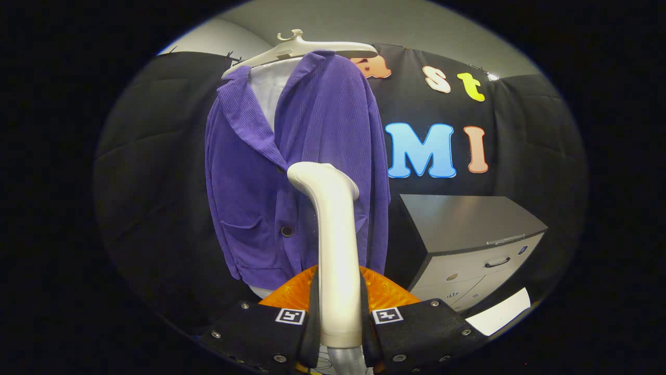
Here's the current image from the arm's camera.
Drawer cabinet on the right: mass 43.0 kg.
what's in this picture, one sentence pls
A gripper holds a white steamer-like handheld tool in front of a purple jacket on a white hanger, with a drawer cabinet to the right.
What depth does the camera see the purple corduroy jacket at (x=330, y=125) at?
approximately 9.7 inches
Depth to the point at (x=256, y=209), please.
approximately 11.0 inches
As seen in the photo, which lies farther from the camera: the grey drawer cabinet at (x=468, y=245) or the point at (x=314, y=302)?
the grey drawer cabinet at (x=468, y=245)
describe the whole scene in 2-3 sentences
A fisheye wrist view shows a gripper with two square markers holding a white wand-shaped tool in front of a purple corduroy jacket on a white hanger. Behind it are black curtains with colourful cutout letters stuck on them. A drawer cabinet with a dark top stands on the right.
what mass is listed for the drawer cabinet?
43.0 kg
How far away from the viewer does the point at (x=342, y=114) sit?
approximately 9.4 inches
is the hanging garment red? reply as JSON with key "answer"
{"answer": "no"}
